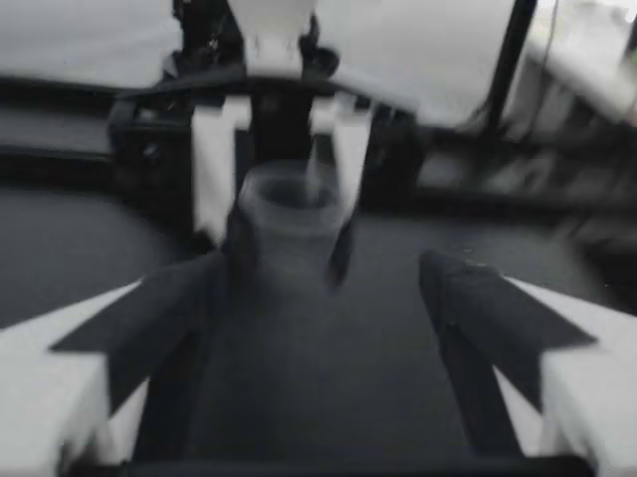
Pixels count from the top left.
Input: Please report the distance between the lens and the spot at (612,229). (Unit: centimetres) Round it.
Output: 62 cm
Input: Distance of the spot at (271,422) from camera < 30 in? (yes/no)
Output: yes
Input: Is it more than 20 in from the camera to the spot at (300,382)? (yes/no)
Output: no
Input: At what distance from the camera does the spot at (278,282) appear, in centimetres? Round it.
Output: 47 cm
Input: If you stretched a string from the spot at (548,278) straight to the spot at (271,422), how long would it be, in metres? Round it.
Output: 0.28 m
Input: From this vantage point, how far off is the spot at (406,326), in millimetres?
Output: 449 mm
